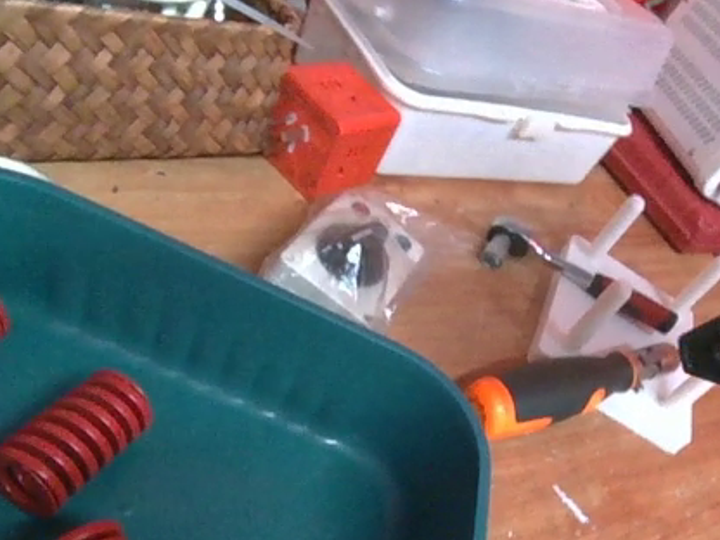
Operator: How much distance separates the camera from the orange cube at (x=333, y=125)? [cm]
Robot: 39.4 cm.
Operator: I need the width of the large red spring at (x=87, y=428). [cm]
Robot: 2.7 cm.
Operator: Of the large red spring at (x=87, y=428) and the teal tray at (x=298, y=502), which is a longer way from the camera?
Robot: The teal tray.
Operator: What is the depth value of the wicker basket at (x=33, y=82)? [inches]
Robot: 11.8 in.
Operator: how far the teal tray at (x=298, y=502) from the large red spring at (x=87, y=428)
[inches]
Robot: 3.6 in.
